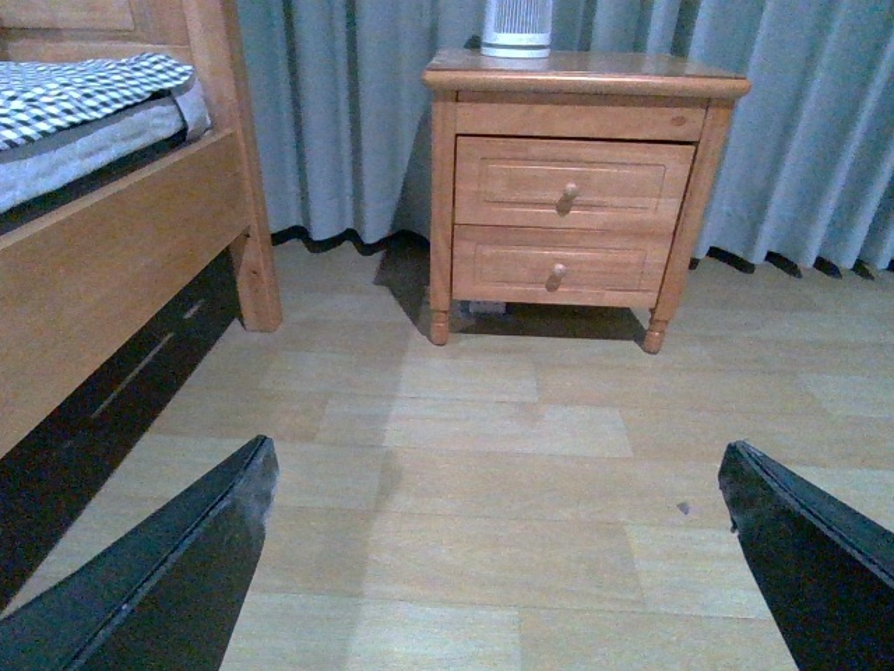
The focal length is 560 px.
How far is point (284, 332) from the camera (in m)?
1.11
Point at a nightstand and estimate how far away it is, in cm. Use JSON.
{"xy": [576, 160], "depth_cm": 85.9}
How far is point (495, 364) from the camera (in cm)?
103.1
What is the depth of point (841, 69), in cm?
108.3
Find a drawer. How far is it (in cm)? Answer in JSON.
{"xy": [625, 188], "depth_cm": 87.4}
